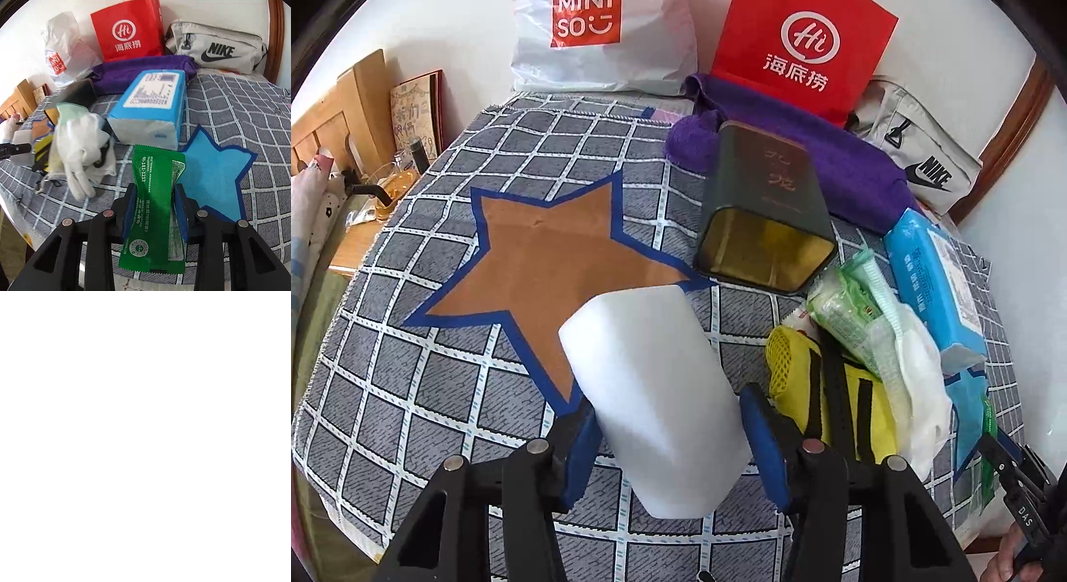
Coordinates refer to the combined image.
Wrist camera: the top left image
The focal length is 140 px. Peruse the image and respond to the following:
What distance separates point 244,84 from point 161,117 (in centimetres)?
32.5

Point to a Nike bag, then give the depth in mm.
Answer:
[215, 47], 311 mm

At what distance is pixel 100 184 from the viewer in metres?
0.172

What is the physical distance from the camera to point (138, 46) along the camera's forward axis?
39.1 cm

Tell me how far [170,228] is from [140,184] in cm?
4.3

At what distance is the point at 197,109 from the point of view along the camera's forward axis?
236 millimetres

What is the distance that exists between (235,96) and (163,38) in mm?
350

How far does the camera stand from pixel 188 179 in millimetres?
153

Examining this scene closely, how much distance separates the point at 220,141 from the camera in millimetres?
178

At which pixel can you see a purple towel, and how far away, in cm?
[141, 67], 42.1 cm

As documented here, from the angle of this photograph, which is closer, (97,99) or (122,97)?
(122,97)

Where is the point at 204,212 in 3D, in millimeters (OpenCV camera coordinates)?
(35, 41, 72)

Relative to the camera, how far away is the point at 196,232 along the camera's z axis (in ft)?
0.197

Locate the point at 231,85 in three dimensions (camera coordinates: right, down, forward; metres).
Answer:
(0.223, -0.162, 0.289)

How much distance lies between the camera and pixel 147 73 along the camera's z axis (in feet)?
0.782

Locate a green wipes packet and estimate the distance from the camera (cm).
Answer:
(156, 206), 9.7 cm

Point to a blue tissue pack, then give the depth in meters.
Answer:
(152, 107), 0.166 meters

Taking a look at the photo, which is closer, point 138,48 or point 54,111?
point 54,111

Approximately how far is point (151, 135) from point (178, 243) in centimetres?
12.8

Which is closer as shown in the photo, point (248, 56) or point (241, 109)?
point (241, 109)

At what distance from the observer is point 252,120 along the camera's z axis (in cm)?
19.0
